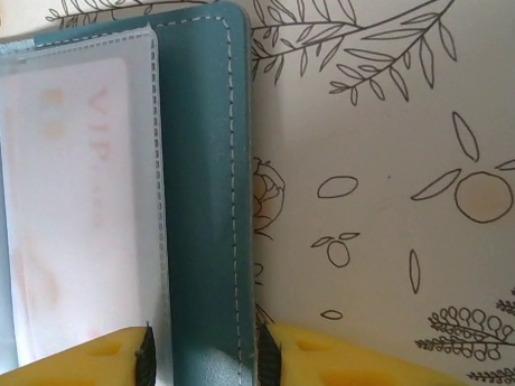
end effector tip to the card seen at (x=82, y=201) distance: 4.4 centimeters
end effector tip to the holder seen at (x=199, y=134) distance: 4.5 centimeters
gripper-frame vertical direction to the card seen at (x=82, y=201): up
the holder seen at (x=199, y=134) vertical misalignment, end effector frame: up: 4.1 centimeters
